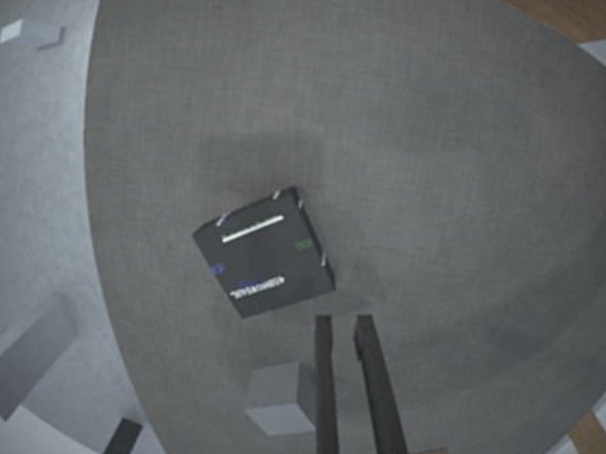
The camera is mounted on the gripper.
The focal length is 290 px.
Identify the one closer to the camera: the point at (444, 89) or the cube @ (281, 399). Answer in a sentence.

Of the point at (444, 89) and the cube @ (281, 399), the shallower in depth is the point at (444, 89).

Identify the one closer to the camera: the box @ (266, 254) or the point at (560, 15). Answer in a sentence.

Of the box @ (266, 254) and the point at (560, 15), the shallower in depth is the box @ (266, 254).

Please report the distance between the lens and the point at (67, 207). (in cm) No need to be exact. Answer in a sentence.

Along the camera's viewing axis, the point at (67, 207) is 119 cm out.

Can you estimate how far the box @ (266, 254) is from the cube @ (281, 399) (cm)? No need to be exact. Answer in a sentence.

The cube @ (281, 399) and the box @ (266, 254) sit about 13 cm from each other.

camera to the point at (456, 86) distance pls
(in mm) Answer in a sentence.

The z-distance from the camera to the point at (456, 86) is 157 mm.

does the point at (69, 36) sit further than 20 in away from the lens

Yep.

